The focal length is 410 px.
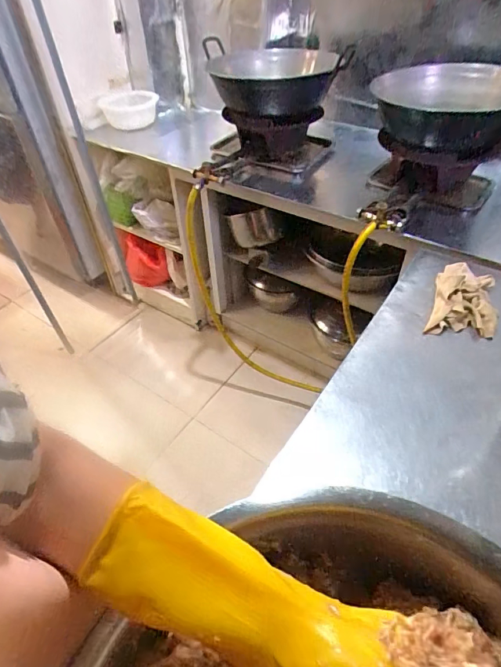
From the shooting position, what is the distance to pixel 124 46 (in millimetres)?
1498

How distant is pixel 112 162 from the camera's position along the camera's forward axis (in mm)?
1392

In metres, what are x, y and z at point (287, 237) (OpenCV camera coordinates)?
(0.117, -0.304, 1.283)

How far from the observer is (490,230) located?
1096 millimetres

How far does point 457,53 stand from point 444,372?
1224mm

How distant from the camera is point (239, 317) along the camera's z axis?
171.3 centimetres

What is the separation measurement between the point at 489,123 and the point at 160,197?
3.238 feet

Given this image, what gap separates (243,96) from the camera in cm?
112.6

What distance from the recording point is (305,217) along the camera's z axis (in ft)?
3.66

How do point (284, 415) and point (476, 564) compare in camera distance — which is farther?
point (284, 415)

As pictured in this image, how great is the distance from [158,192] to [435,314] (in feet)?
3.39

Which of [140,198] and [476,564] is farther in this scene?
[140,198]

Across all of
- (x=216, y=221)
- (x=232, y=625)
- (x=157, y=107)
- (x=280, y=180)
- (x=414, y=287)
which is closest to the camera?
(x=232, y=625)

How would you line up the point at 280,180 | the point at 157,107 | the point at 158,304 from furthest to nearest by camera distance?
the point at 158,304
the point at 157,107
the point at 280,180

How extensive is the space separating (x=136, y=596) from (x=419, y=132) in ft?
3.51

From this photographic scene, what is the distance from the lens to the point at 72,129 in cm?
132.5

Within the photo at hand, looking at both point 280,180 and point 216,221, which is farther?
point 216,221

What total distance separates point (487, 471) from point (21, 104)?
5.773 feet

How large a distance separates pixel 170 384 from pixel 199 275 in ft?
1.51

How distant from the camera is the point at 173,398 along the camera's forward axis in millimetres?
1628

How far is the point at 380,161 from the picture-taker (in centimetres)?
111.8

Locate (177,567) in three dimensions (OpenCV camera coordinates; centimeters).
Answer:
(-4.7, 15.1, 26.1)

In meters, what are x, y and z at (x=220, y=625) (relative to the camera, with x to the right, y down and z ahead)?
(-0.018, 0.176, 0.245)
